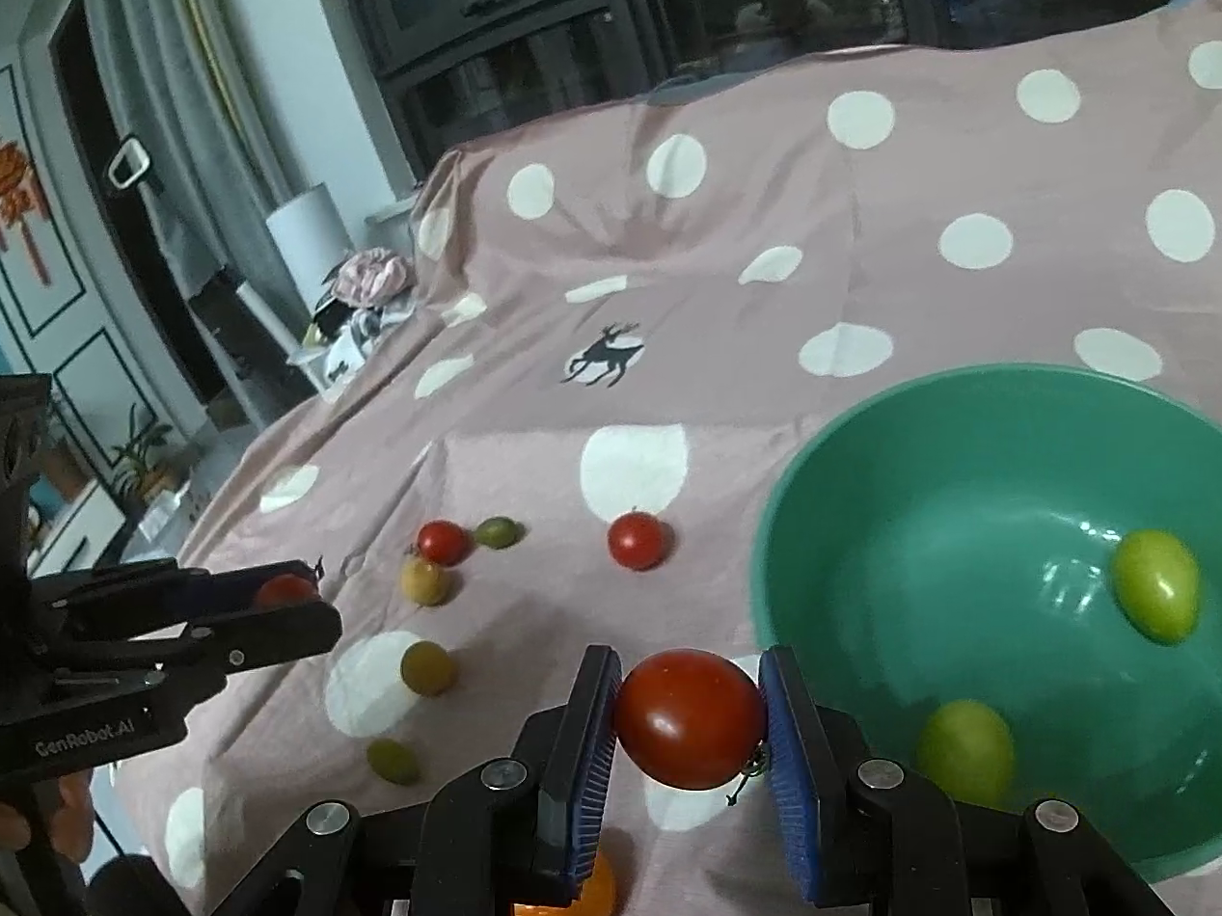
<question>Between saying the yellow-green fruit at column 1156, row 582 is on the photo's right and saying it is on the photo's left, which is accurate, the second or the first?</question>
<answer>the first</answer>
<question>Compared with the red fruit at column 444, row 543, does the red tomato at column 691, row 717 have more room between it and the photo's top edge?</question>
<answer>yes</answer>
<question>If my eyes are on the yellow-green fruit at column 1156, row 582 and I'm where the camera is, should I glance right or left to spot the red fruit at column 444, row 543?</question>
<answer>left</answer>
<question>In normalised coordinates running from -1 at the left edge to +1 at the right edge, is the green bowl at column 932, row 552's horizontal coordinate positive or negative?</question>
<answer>positive</answer>
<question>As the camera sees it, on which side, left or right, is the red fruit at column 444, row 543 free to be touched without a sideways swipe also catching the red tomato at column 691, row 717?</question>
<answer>left</answer>
